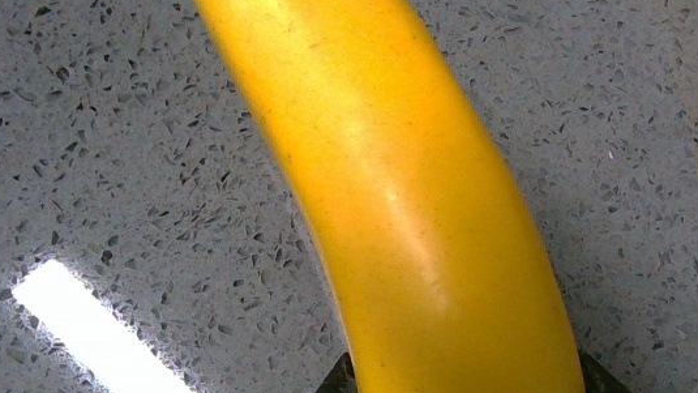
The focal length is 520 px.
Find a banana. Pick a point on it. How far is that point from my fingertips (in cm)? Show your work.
Where the fingertips would meet: pixel (444, 364), depth ~ 10.0 cm
Banana: pixel (427, 240), depth ~ 6.9 cm
Forward = object depth - fingertip depth = 6.9 - 10.0 = -3.1 cm
Right of the fingertips ~ -0.5 cm
Down from the fingertips ~ -2.3 cm
Distance = sqrt(forward**2 + right**2 + down**2) = sqrt((-3.1)**2 + (-0.5)**2 + (-2.3)**2) = 3.9 cm
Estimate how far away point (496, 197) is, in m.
0.07
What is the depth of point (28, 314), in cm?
10.8
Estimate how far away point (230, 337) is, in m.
0.11
